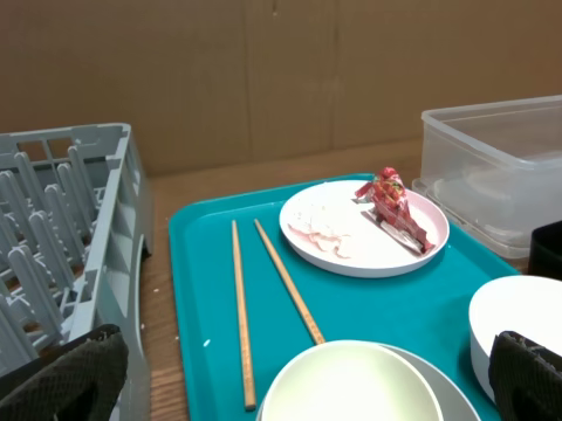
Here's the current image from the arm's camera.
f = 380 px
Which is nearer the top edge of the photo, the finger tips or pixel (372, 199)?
Pixel (372, 199).
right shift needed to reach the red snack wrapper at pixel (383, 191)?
Yes.
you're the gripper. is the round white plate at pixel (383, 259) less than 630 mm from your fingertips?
Yes.
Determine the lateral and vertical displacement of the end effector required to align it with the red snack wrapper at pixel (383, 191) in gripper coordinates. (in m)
Right: 0.087 m / down: 0.107 m.
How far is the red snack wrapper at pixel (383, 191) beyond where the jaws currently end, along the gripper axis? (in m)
~0.350 m.
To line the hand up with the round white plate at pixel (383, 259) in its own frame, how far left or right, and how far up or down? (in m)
Right: 0.075 m / down: 0.143 m.
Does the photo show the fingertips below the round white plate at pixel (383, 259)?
Yes.
